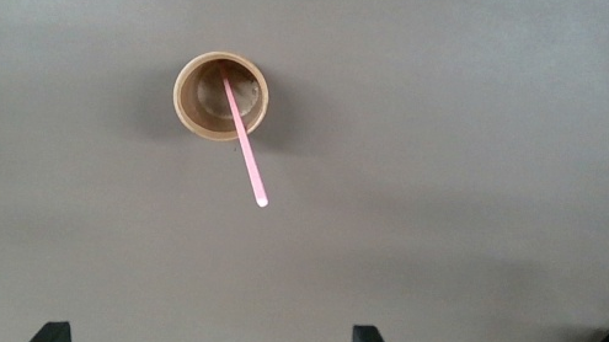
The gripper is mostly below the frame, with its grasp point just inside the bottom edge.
(1) Robot, how far are your fingertips from the thin pink chopstick (centimeters)?
Solution: 21.2 cm
